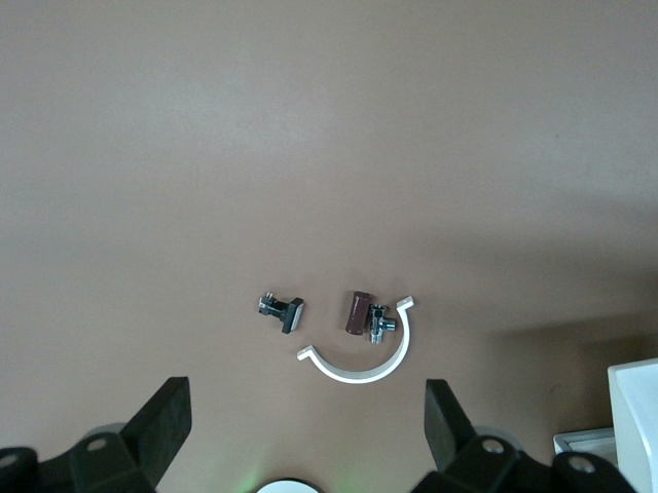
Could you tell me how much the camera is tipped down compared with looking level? approx. 79°
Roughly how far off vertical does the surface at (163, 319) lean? approx. 90°
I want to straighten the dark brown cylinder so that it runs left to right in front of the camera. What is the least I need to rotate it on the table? approx. 75°
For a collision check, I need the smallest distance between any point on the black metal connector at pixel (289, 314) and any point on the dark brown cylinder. approx. 3 in
